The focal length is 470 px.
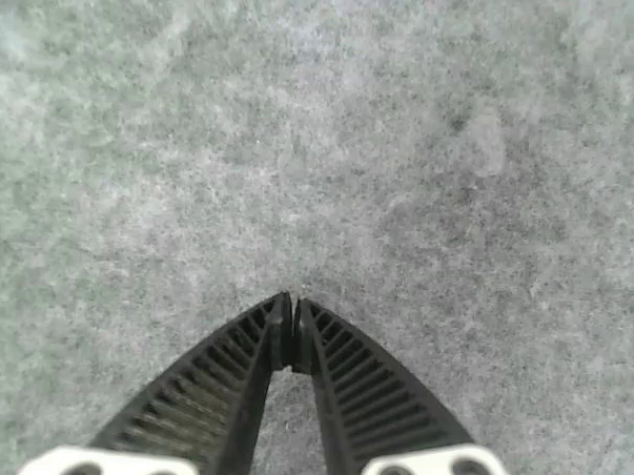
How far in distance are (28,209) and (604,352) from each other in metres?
0.174

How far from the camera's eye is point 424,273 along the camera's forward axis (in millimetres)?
142

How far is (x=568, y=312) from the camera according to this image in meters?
0.149

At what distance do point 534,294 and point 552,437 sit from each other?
0.044 m

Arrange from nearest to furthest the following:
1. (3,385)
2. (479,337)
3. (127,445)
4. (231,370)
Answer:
(127,445), (231,370), (3,385), (479,337)

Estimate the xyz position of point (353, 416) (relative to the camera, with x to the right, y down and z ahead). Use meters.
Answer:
(0.007, 0.032, 0.086)

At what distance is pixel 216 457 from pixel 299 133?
92mm

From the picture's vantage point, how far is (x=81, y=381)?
12.6cm

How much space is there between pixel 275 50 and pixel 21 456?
0.422 feet

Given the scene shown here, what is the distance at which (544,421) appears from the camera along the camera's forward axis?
0.145m

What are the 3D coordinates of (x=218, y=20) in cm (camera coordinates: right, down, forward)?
(-2.8, -6.2, 13.7)

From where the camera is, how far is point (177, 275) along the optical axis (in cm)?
13.1

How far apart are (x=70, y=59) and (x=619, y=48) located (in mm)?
172

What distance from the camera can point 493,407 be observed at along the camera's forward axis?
143mm

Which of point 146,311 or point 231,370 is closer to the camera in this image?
point 231,370

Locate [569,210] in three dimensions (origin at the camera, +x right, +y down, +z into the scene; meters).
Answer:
(0.081, -0.009, 0.151)

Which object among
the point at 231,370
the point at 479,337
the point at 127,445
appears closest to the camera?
the point at 127,445

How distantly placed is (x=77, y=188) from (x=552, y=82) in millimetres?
147

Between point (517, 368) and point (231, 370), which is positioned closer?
point (231, 370)

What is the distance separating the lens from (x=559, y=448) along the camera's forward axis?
14.6cm

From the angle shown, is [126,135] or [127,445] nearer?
[127,445]

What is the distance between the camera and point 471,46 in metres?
0.149

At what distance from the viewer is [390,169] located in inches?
5.61
